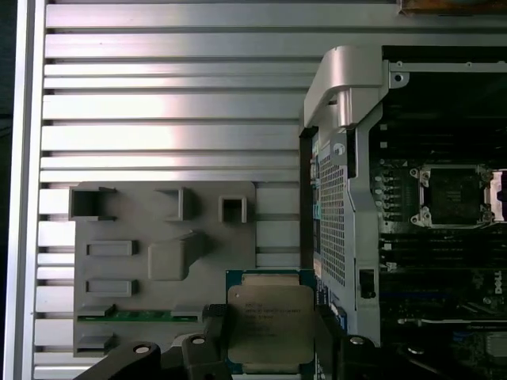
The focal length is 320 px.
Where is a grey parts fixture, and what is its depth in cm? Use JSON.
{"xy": [159, 262], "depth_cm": 23.9}
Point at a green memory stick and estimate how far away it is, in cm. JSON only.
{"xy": [135, 316], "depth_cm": 35.9}
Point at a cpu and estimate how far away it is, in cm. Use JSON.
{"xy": [269, 321], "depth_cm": 15.2}
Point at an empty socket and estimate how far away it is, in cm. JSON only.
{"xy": [455, 194], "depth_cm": 36.3}
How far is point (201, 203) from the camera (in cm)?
38.1
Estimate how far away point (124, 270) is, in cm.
37.5
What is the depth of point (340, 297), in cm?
25.1
